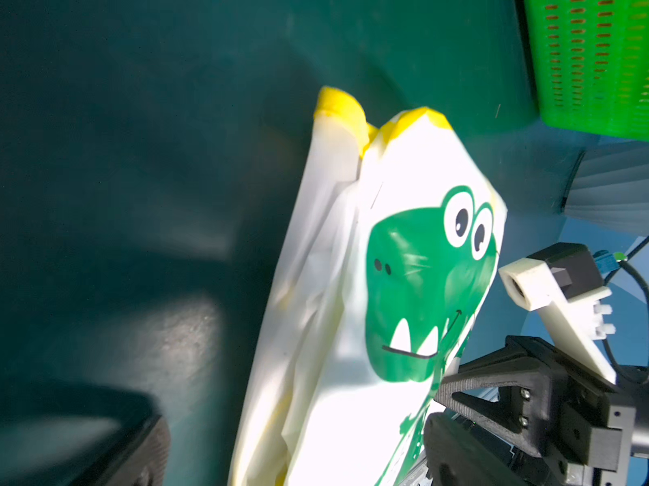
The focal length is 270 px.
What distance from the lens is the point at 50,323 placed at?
0.061m

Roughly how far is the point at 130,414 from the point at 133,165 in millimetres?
73

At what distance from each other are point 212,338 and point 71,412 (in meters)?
0.042

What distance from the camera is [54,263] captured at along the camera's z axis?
0.192ft

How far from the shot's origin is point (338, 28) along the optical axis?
0.095 metres

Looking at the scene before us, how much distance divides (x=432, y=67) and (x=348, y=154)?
0.090 m

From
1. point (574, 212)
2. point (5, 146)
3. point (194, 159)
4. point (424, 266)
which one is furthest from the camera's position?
point (574, 212)

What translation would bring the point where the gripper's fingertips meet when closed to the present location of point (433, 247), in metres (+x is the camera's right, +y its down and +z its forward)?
(0.050, -0.052, 0.016)

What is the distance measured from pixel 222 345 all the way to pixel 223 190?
54mm

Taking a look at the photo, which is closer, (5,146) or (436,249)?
(5,146)

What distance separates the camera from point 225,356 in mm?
100

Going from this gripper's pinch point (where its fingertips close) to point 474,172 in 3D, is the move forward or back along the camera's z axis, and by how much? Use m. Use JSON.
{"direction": "forward", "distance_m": 0.033}

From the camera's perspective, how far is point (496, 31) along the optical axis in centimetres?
17.2

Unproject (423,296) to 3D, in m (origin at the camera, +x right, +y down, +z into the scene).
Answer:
(0.038, 0.020, 0.109)

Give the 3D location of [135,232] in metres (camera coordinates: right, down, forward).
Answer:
(-0.051, -0.003, 0.069)

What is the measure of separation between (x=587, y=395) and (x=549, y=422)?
0.113 feet

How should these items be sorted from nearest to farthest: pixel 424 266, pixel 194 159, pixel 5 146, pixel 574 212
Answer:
pixel 5 146 < pixel 194 159 < pixel 424 266 < pixel 574 212

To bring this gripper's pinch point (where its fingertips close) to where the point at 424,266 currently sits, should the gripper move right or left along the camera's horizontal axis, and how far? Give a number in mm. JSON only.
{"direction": "right", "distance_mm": 46}

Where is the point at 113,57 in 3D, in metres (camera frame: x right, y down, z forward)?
(-0.047, -0.039, 0.058)

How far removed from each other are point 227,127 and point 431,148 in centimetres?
6.9

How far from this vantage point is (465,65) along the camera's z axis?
0.520 ft

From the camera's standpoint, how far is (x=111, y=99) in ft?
0.193

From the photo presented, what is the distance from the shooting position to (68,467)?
0.233 feet

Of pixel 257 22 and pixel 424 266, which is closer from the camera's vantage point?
pixel 257 22

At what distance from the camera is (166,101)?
0.217 feet

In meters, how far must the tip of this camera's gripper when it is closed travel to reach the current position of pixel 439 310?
0.067
